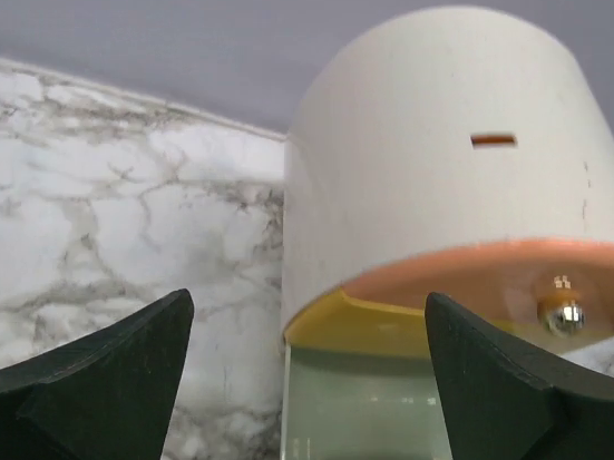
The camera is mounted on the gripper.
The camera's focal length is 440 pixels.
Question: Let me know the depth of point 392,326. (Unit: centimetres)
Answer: 25.0cm

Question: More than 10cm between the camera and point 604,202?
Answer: Yes

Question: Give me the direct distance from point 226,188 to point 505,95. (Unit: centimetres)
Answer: 27.3cm

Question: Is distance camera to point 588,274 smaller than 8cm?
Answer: No

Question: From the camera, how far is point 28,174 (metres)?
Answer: 0.360m

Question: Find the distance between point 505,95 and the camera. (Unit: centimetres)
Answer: 22.4cm

